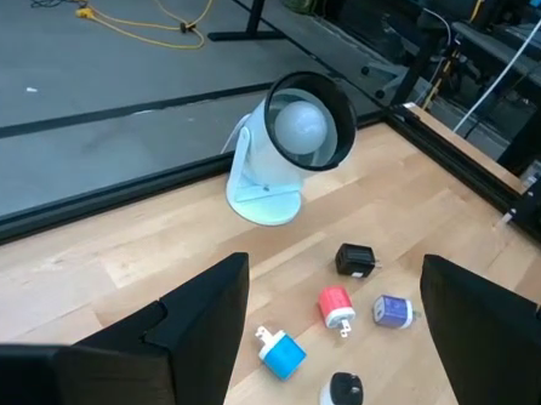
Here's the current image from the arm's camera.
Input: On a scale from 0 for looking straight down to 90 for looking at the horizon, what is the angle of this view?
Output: about 48°
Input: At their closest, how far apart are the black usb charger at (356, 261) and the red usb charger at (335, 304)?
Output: about 4.5 centimetres
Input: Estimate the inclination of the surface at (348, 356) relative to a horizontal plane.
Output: about 0°
